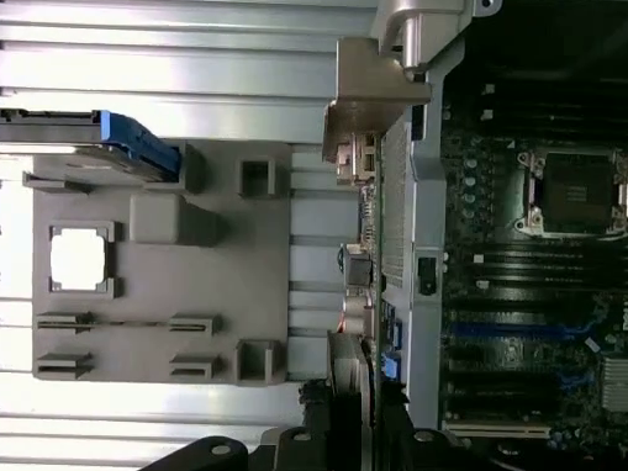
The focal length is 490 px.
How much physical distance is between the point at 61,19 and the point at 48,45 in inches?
0.98

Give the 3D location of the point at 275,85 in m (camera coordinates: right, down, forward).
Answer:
(-0.033, -0.129, 0.425)

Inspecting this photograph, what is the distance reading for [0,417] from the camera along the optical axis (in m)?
0.42

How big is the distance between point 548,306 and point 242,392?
10.64 inches

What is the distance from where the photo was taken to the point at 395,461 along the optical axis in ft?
0.36

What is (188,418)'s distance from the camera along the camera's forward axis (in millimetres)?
418

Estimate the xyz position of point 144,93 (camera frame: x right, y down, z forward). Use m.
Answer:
(-0.146, -0.123, 0.429)

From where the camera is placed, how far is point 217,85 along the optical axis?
1.401 feet

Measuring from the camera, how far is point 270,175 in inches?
14.92

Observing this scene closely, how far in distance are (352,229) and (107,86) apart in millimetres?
246

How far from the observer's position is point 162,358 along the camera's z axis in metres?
0.41

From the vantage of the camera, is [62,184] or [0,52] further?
[0,52]

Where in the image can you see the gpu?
[359, 315]

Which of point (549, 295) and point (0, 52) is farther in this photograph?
point (0, 52)

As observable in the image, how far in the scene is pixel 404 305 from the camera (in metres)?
0.27

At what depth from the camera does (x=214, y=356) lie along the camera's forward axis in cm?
41.4

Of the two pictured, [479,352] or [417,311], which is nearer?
[417,311]
